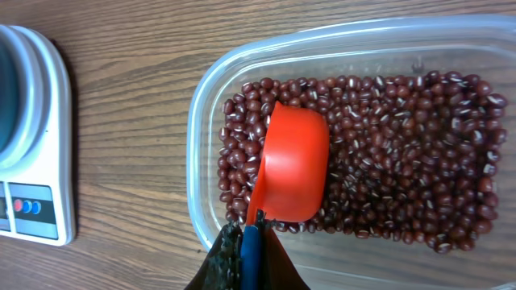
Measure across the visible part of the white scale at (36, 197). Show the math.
Real size ≈ 20.9 cm
Opposite edges: (37, 33), (37, 242)
Size in the image = 242 - 33 = 209 px
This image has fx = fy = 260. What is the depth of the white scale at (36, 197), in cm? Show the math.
Depth = focal length · real size / size in the image = 260 · 20.9 / 209 = 26.0 cm
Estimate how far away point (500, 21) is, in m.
0.09
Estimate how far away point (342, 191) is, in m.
0.16
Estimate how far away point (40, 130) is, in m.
0.24
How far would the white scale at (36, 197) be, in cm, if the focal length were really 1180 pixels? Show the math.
Depth = focal length · real size / size in the image = 1180 · 20.9 / 209 = 118.0 cm
